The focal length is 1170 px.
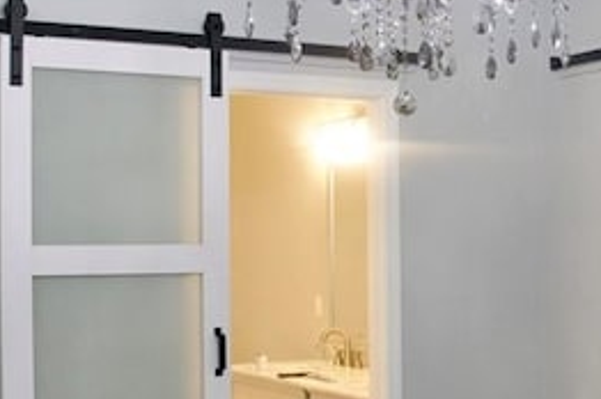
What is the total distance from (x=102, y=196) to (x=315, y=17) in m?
1.01

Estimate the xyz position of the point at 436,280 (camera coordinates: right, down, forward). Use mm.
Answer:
(517, 309, 4397)

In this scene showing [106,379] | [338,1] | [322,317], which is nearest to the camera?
[338,1]

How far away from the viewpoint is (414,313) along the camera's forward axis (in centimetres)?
435

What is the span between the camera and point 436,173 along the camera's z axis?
4.42 m

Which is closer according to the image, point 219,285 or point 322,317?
point 219,285

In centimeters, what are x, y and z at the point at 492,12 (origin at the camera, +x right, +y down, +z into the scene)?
(39, -38, 236)

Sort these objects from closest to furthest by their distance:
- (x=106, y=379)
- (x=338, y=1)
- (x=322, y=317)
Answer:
(x=338, y=1)
(x=106, y=379)
(x=322, y=317)

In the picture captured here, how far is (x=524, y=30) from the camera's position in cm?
458

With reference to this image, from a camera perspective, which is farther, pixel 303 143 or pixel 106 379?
pixel 303 143

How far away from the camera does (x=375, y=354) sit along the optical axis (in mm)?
4354

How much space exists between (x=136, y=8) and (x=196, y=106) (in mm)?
372

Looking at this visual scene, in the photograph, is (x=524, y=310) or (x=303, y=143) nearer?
(x=524, y=310)

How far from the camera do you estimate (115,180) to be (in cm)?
393

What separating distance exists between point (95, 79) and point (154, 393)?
105cm

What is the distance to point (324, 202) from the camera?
240 inches

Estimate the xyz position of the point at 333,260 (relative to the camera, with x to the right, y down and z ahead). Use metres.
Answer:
(0.17, 0.31, 6.02)

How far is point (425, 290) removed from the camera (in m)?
4.38

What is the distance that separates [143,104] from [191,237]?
0.47 meters

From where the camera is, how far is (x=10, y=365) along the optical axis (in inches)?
148

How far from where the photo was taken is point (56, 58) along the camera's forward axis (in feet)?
12.6

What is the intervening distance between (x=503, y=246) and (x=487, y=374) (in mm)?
508

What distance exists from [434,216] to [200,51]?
108 centimetres
